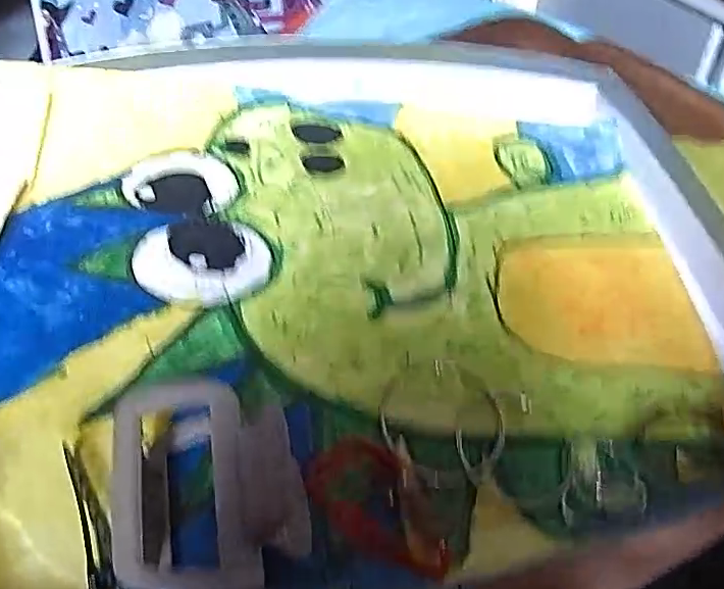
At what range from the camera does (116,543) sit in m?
0.141

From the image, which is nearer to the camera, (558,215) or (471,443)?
(471,443)

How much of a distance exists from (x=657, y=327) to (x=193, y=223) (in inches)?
8.13

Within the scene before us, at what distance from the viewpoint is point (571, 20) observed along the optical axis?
0.885 meters

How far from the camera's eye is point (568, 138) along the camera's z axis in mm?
336

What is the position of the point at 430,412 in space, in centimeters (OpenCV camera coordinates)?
(2.4, 4.1, 21.3)

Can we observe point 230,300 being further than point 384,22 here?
No

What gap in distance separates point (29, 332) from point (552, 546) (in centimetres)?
19.8

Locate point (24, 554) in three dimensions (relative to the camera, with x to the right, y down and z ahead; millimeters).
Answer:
(-103, 71, 156)

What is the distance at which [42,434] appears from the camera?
182mm

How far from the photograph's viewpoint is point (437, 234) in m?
0.268

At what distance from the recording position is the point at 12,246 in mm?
225

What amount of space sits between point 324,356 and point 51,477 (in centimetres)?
10.2

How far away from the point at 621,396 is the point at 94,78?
270 millimetres

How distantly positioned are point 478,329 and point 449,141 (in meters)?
0.115

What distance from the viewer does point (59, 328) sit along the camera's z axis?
20.8cm

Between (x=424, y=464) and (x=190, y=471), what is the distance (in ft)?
0.252

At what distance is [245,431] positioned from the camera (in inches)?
6.38

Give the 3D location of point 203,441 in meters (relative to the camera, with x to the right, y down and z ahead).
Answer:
(-0.048, 0.042, 0.179)

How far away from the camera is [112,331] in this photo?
21.1cm

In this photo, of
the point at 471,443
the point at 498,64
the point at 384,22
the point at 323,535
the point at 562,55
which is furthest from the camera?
the point at 384,22

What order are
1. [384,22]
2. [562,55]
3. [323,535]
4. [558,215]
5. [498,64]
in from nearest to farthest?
[323,535], [558,215], [498,64], [562,55], [384,22]
